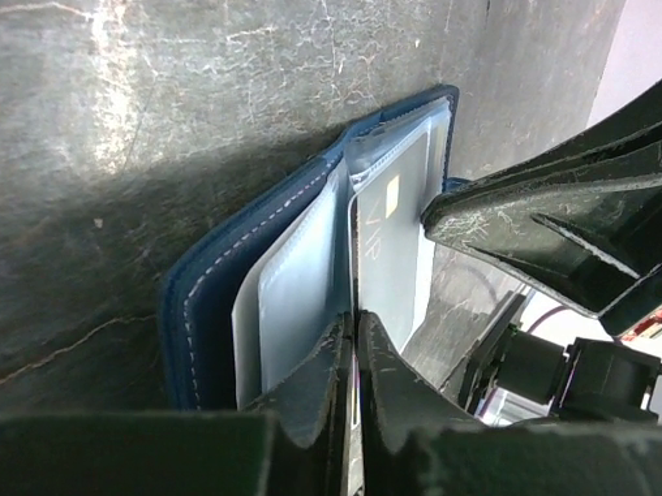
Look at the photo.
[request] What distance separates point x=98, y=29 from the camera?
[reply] About 3 inches.
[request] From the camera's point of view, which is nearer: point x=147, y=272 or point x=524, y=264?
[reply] Point x=147, y=272.
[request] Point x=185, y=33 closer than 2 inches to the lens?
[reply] No.
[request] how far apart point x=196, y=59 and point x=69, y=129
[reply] About 1 inch.
